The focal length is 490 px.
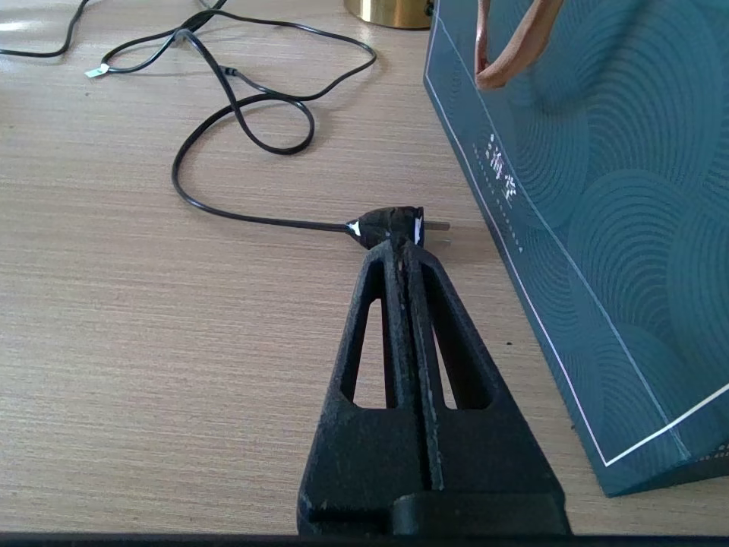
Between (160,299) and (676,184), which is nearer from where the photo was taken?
(676,184)

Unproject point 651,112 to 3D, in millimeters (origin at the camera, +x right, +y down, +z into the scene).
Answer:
(91, -51, 156)

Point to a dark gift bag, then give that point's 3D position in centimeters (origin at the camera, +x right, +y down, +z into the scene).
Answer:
[667,227], at (9.7, -1.5, 15.7)

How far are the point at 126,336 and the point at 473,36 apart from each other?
9.79 inches

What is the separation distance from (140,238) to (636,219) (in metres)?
0.255

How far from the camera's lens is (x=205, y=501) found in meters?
0.205

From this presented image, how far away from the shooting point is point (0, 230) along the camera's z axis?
0.949ft

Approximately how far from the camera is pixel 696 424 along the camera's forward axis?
6.19 inches

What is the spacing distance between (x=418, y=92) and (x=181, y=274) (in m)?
0.228

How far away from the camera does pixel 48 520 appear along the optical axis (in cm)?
19.9

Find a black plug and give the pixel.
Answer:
(390, 225)

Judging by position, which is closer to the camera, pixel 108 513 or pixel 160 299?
pixel 108 513

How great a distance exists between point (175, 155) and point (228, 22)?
0.598 ft

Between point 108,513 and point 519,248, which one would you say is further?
point 519,248

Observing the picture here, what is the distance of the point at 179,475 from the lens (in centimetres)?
21.1

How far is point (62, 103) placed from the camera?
0.364 metres

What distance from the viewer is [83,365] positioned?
0.785 feet

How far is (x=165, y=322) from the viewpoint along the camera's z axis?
25.5cm

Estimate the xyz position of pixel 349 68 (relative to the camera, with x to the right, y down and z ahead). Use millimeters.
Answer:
(-12, -166, 399)
